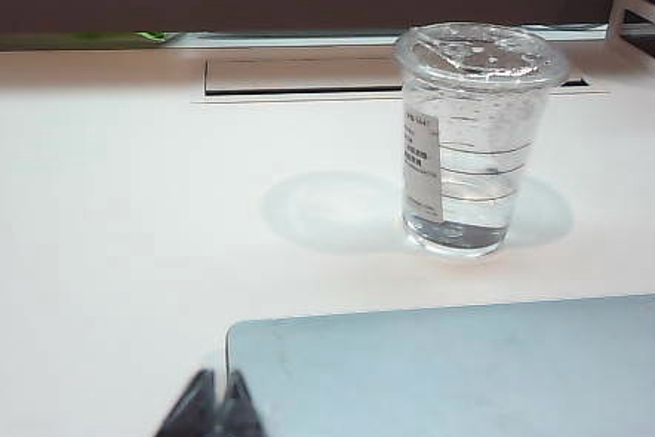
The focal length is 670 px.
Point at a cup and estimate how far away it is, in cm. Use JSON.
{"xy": [477, 80], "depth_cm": 34.5}
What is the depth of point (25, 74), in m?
0.67
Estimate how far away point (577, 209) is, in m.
0.46
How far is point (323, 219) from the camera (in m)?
0.44
